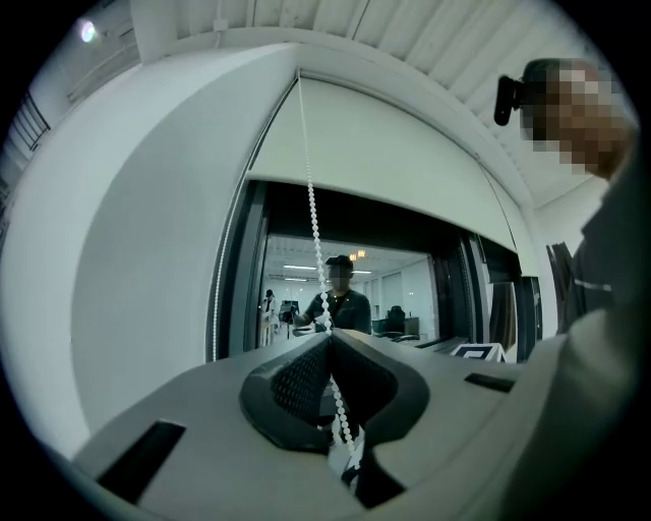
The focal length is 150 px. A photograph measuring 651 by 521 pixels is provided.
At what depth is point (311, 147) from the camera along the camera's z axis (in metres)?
0.366

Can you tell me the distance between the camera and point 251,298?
12.27 inches

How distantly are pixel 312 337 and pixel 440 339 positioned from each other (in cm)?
72.0

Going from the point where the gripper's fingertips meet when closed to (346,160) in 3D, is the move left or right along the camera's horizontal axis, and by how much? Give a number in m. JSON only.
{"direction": "right", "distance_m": 0.049}

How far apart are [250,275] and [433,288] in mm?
760

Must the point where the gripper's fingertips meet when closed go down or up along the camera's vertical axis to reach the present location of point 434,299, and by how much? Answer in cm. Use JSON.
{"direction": "down", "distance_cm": 14.0}

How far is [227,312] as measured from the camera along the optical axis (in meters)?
0.264

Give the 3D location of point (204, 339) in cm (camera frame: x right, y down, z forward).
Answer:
(-21.6, 14.4, 21.4)

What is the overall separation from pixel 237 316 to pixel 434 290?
0.785 metres

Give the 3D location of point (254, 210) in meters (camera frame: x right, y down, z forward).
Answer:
(-0.174, -0.120, 0.348)

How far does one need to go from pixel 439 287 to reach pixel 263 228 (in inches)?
29.79

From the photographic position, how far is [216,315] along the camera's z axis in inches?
9.27

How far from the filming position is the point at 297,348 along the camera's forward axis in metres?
0.078

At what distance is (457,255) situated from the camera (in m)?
0.553

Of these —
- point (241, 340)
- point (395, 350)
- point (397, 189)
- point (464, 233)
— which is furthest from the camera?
point (464, 233)

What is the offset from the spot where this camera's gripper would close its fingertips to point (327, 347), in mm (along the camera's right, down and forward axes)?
(-7, 8, -13)

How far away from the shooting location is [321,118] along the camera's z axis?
0.429 metres

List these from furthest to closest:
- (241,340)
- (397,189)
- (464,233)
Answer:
(464,233) → (397,189) → (241,340)

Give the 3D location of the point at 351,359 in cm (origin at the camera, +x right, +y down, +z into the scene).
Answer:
(1.6, 6.1, 8.2)

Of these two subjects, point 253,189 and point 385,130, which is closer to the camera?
point 253,189

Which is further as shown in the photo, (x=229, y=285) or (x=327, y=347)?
(x=229, y=285)

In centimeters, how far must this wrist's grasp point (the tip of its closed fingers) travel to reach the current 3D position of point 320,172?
35.4

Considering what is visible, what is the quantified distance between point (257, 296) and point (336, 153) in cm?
43.5

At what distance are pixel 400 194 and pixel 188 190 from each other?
47.1cm

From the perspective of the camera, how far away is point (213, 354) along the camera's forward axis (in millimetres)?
216

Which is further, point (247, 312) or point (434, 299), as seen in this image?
point (434, 299)

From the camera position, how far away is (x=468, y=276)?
0.499 metres
